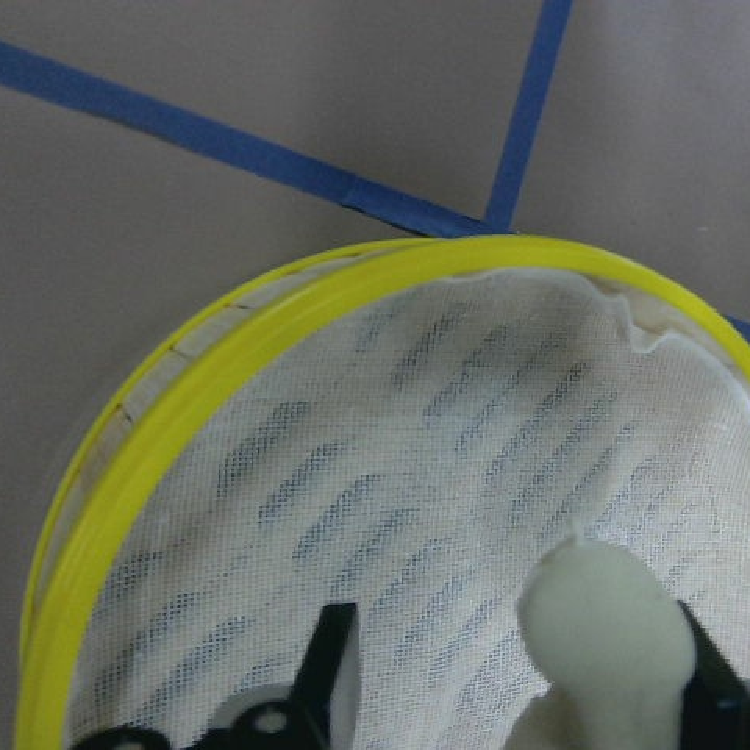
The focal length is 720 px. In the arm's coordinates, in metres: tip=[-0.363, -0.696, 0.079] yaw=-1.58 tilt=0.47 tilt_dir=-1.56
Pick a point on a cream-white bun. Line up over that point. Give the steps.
Cream-white bun: pixel (607, 632)
Going straight down, the gripper lands at: (502, 637)
Gap right in the image ≈ 0.007 m
Gap up in the image ≈ 0.010 m
Image right, in the arm's axes = (cos(yaw), sin(yaw)) = (cos(-1.58), sin(-1.58)) = (-0.009, -1.000)
Image up, in the arm's axes = (-sin(yaw), cos(yaw)) = (1.000, -0.009)
Move = gap right * image right + gap up * image up = 0.007 * (-0.009, -1.000) + 0.010 * (1.000, -0.009) = (0.010, -0.007) m
New position = tip + move = (-0.363, -0.696) + (0.010, -0.007) = (-0.353, -0.703) m
Distance to move = sqrt(0.010^2 + (-0.007)^2) = 0.012 m
Lined up already (within 0.02 m)? 0.012 < 0.02, so yes
